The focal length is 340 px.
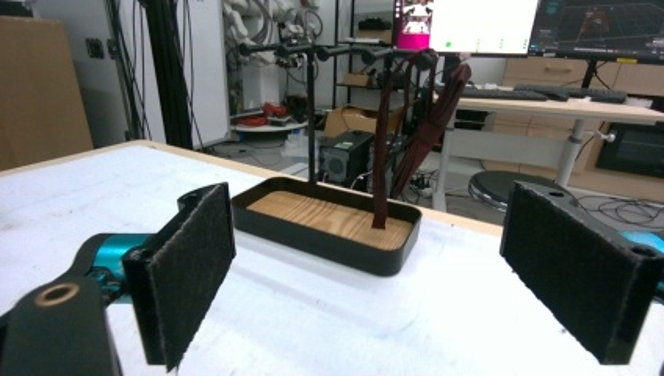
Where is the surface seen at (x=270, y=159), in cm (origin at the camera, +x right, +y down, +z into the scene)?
(-44.6, -20.6, 247.3)

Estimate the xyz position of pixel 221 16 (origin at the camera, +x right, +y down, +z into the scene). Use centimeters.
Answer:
(-72.4, -112.5, 222.8)

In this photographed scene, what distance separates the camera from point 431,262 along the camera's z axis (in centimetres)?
33.2

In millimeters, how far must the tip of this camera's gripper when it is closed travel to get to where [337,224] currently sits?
264

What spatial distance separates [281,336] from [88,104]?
8.023 ft

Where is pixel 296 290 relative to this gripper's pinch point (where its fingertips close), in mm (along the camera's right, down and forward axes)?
(-39, 82, 178)

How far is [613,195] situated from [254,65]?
2.740 m

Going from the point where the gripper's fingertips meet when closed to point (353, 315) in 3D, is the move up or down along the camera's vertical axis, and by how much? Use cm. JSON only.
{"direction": "down", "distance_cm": 9.4}

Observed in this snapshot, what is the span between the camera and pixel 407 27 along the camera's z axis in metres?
1.564

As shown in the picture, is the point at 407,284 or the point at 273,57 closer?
the point at 407,284

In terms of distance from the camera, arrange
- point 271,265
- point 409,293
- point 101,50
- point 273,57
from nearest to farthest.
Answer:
point 409,293 < point 271,265 < point 101,50 < point 273,57

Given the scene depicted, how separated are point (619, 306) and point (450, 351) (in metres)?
0.202

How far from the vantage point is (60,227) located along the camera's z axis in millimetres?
369

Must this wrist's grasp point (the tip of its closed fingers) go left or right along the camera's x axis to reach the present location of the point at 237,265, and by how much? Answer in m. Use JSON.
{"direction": "left", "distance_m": 0.097}

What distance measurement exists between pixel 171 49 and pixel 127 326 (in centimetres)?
127.9

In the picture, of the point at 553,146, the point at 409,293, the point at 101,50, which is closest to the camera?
the point at 409,293

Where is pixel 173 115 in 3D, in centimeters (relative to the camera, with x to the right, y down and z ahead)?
(-63.6, -29.0, 136.1)

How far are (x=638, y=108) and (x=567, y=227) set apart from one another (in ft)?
5.301

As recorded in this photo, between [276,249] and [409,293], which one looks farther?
[276,249]

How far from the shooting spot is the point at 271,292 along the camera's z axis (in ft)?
0.941

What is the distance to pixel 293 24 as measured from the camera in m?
3.053

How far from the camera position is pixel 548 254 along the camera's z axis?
8.0cm

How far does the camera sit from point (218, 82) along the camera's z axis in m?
2.327

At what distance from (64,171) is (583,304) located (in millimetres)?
646

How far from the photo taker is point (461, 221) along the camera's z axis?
44.8 cm

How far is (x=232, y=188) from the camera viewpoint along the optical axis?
0.476m
